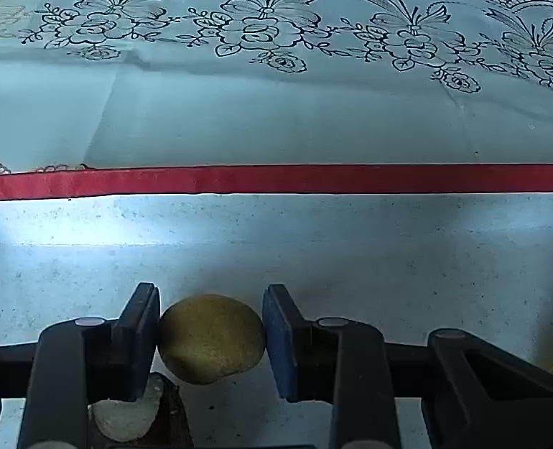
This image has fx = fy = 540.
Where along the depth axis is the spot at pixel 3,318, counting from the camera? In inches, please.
6.9 inches
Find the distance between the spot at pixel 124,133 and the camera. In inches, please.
10.4 inches
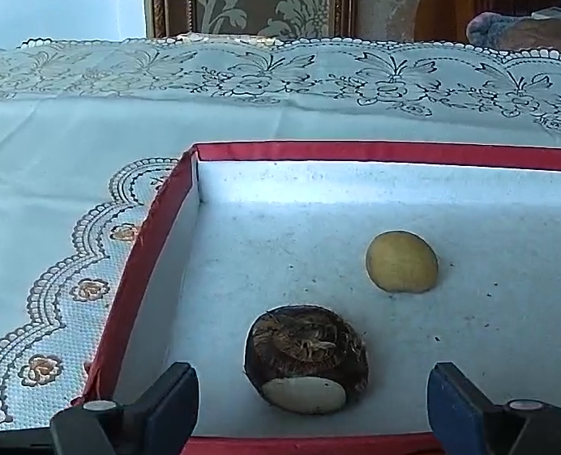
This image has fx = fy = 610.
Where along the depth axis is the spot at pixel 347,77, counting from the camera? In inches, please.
21.2 inches
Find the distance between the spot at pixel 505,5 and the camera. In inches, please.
46.8 inches
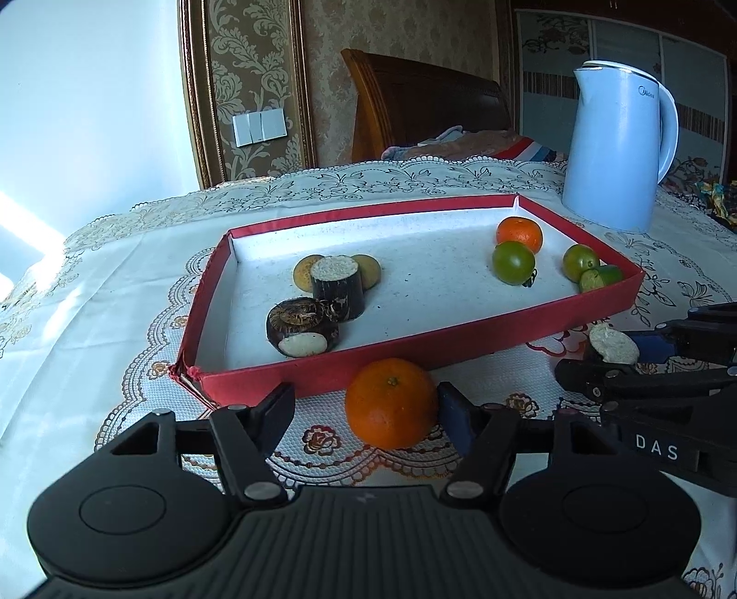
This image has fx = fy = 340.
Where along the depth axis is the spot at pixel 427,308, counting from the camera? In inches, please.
9.4 inches
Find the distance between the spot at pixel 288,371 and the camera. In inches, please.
6.0 inches
